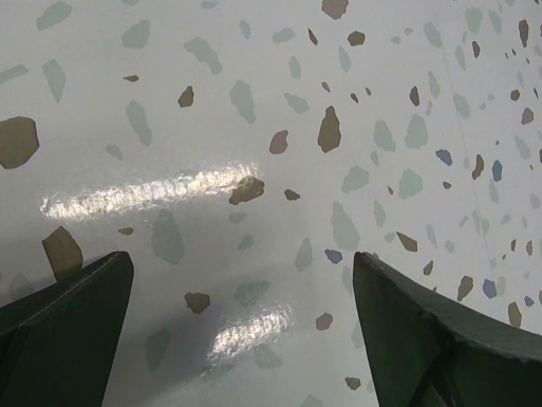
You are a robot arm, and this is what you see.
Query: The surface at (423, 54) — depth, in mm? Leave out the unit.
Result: 256
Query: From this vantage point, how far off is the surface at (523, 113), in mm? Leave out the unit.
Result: 311
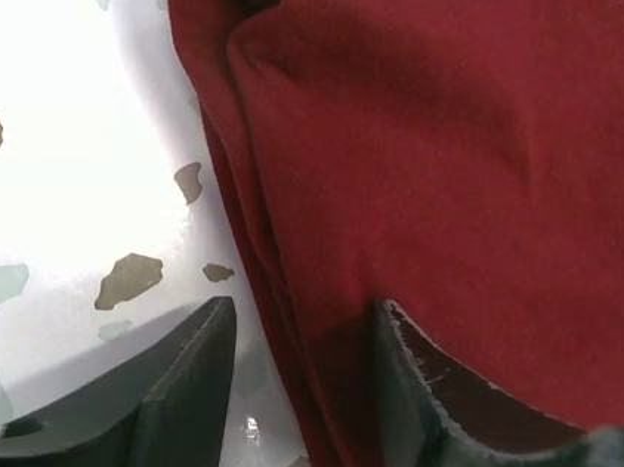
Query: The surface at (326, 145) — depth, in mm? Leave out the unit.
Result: 151
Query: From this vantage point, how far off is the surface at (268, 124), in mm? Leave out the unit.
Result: 145
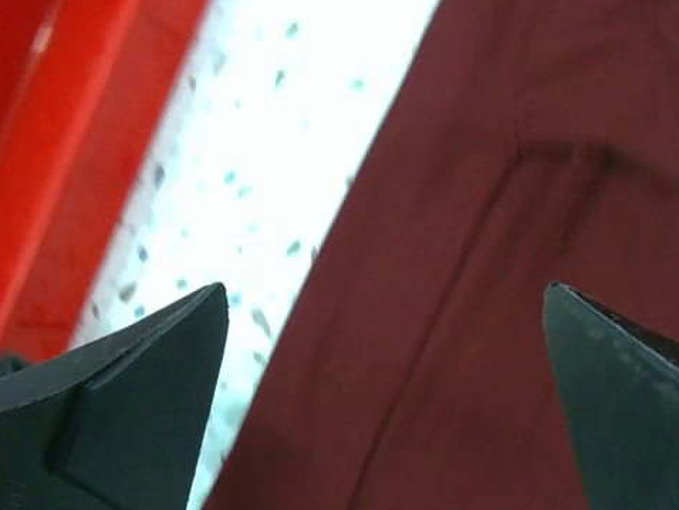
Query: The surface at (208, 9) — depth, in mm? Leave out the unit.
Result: 530
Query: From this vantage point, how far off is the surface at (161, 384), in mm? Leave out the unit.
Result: 110
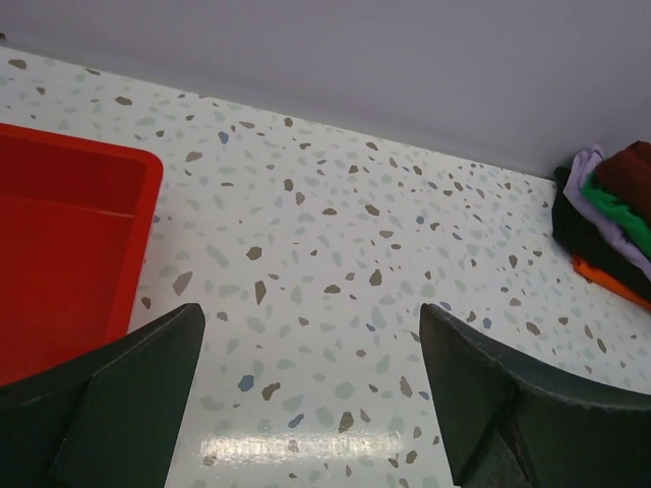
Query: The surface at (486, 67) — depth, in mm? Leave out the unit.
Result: 550
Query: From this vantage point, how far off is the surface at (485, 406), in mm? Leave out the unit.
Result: 88
